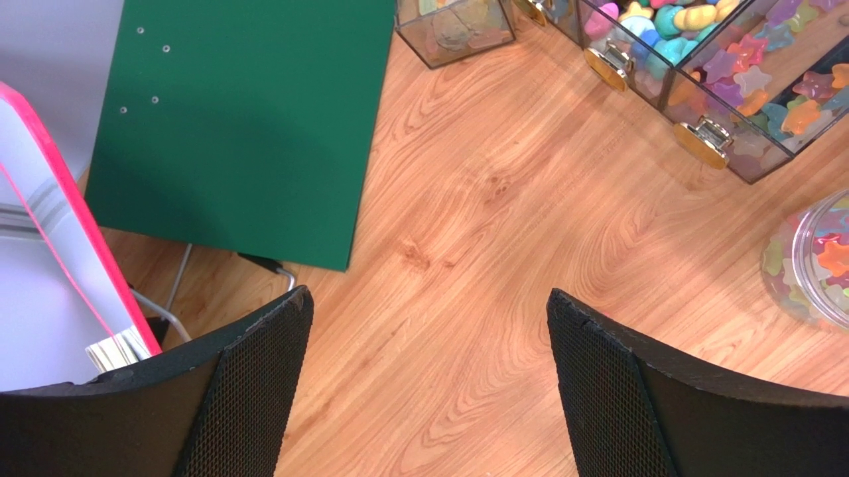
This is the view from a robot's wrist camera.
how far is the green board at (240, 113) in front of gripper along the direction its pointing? 27.9cm
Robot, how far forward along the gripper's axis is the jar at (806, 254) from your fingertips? 6.3cm
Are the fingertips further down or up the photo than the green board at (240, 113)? down
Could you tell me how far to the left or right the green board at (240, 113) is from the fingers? left: 18.6cm
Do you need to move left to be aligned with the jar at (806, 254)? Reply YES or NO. NO
